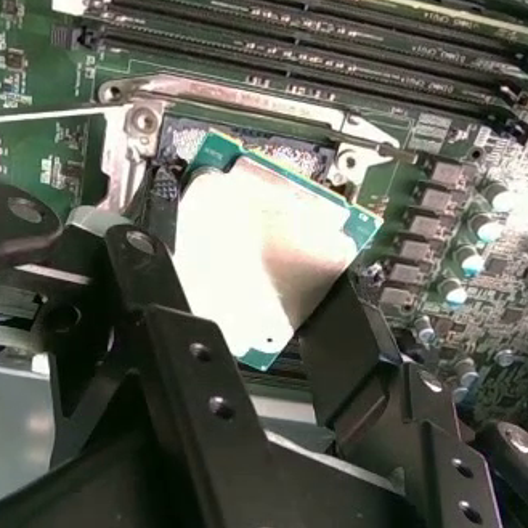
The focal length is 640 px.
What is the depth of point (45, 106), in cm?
21.0
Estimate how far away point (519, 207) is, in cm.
23.1
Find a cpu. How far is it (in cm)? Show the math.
Position in the image: (259, 246)
Edges: (177, 216), (323, 296)
Apparent size = √((323 − 177)² + (296 − 216)²) = 166 px
Real size ≈ 4.1 cm
Distance from the camera = focal length × real size ÷ apparent size = 640 × 4.1 ÷ 166 = 15.8 cm
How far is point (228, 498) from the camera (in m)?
0.069
